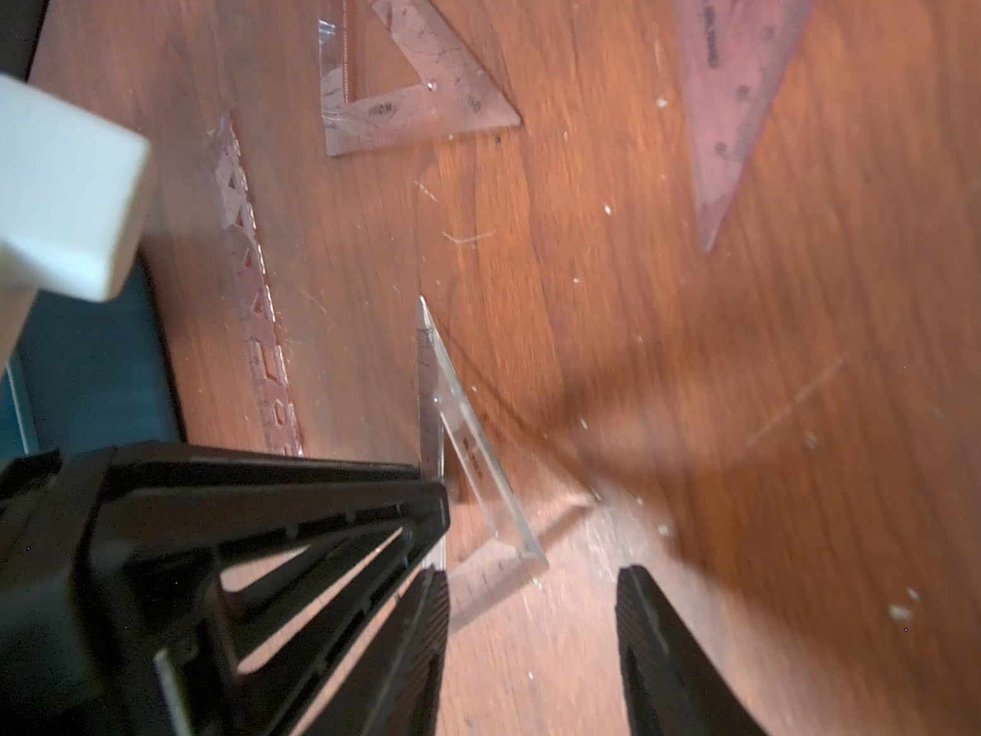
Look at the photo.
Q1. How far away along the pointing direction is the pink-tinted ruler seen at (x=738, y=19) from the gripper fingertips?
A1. 1.4in

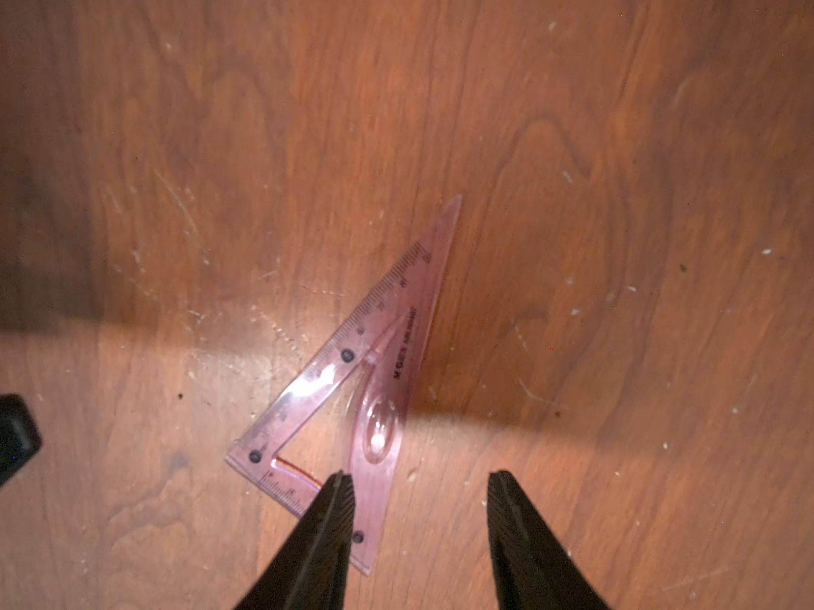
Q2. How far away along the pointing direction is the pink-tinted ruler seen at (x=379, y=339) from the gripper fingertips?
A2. 1.2in

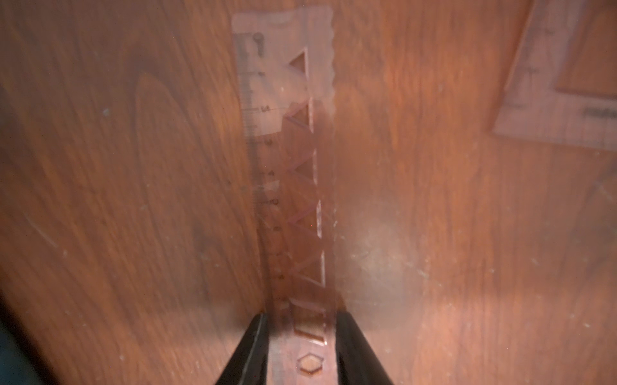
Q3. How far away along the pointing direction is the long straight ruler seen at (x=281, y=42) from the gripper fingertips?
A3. 0.8in

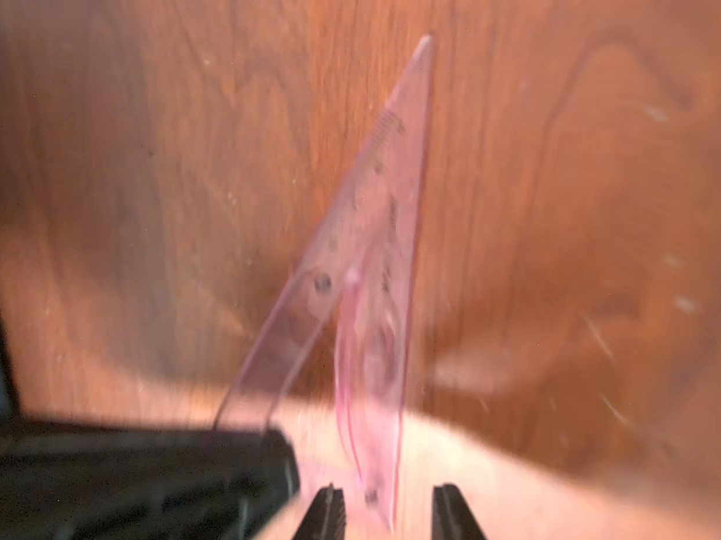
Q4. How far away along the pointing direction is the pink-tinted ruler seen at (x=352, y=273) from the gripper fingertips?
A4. 1.5in

